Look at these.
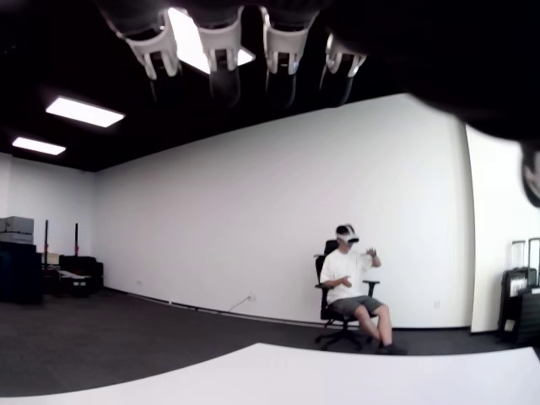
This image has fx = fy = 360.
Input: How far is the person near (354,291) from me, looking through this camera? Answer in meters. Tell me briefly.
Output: Roughly 3.64 meters.
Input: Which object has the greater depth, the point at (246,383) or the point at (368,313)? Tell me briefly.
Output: The point at (368,313) is further.
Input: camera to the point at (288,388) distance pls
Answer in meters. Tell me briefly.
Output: I'd estimate 0.65 meters.
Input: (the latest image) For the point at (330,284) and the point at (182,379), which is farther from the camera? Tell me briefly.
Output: I'd go with the point at (330,284).
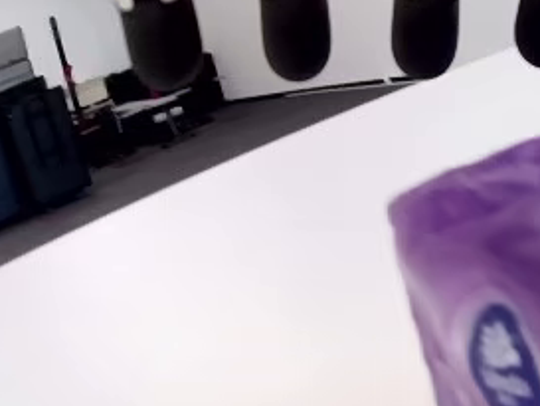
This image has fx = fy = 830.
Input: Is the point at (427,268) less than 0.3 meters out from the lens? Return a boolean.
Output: true
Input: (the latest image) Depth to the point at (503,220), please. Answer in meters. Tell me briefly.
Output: About 0.13 meters.
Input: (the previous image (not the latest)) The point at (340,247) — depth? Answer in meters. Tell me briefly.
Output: About 3.81 meters.
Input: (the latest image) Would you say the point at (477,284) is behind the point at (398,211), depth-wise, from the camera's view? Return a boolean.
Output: false
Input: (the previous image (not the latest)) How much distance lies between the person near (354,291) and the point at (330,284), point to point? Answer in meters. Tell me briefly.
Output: roughly 0.30 meters
